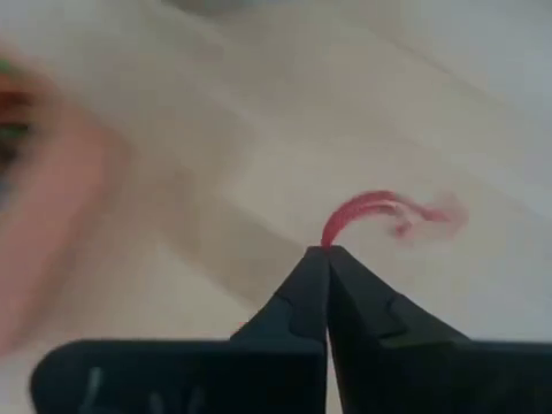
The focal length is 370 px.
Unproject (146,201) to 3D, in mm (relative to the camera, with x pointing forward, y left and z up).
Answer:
(248, 85, 3)

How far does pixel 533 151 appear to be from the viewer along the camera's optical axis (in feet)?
0.729

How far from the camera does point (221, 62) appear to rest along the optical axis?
25.3 centimetres

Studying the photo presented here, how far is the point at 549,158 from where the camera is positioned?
221 millimetres

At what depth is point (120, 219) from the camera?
249 millimetres

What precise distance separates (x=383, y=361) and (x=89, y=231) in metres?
0.240

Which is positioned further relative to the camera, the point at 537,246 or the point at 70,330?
the point at 70,330

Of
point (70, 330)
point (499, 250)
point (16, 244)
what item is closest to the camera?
point (16, 244)

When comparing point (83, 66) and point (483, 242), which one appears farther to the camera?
point (83, 66)

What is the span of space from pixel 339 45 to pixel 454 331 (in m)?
0.224

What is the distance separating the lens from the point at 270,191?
239 millimetres

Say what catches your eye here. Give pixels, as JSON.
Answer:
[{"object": "small red band", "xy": [374, 209]}]

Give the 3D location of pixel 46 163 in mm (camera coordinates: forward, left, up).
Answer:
(190, 116, 22)

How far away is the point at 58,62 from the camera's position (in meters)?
0.268

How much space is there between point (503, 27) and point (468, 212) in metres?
0.122

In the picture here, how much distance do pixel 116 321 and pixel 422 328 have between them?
0.743 ft

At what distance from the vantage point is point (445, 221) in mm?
224

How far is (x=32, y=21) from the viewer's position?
0.903 ft
